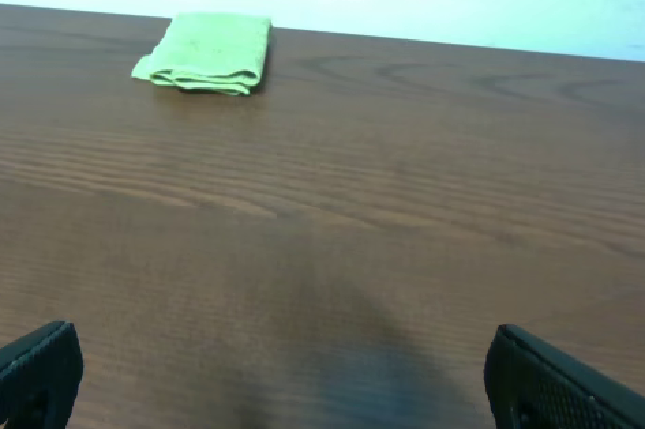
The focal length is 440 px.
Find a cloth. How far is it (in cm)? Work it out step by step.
Position in the image: (212, 51)
Edge pixels: (158, 44), (264, 58)
Size in the image = √((264 - 158)² + (58 - 44)²) = 107 px
Physical size ≈ 11.6 cm
Depth = focal length × physical size / size in the image = 440 × 11.6 / 107 = 47.7 cm
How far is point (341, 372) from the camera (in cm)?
24.2
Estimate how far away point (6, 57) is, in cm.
49.4
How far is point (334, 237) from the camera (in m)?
0.315
